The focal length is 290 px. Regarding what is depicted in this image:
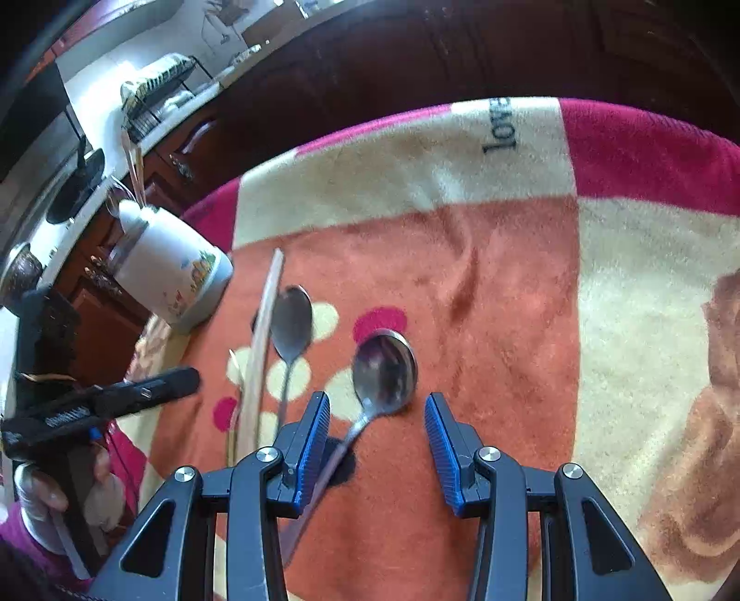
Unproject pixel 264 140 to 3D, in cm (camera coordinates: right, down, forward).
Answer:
(-45.1, -78.5, 94.2)

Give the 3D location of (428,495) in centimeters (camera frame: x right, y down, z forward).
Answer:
(2.5, 7.5, 11.2)

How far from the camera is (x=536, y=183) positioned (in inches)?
5.62

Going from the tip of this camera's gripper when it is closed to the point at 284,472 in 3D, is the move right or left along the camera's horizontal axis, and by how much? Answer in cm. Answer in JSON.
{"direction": "left", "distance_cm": 2.7}

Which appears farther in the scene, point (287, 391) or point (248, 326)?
point (248, 326)

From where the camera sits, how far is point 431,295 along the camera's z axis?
16.2 centimetres

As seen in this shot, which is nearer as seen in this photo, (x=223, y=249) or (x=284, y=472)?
(x=284, y=472)

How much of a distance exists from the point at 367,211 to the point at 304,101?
90.0 centimetres

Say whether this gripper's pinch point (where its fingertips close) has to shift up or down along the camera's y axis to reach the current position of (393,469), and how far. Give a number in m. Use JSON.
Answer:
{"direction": "down", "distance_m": 0.031}

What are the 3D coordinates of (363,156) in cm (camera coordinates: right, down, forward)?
(-0.7, -14.2, 20.6)

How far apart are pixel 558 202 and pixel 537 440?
0.138m

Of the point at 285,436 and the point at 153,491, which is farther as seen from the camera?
the point at 153,491

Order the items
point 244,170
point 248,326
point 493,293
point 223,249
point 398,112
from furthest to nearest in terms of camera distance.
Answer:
point 244,170 → point 398,112 → point 223,249 → point 248,326 → point 493,293

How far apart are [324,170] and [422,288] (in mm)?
152

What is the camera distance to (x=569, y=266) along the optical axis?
0.129 m

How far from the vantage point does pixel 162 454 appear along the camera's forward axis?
0.206 metres

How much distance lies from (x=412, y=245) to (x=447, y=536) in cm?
17.0

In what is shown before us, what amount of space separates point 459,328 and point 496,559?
0.116 m

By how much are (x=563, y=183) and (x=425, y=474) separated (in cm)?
18.5

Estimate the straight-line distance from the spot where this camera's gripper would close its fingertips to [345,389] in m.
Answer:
0.034

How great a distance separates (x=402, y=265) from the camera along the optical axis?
0.594ft

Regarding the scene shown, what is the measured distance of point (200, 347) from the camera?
0.249 meters

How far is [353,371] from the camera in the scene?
0.513 feet

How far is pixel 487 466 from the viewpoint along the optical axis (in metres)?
0.072

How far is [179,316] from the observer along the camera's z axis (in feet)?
0.817

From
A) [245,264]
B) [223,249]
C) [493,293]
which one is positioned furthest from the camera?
[223,249]

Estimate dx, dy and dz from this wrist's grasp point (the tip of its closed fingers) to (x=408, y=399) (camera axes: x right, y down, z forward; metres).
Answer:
(0.016, -0.002, 0.007)
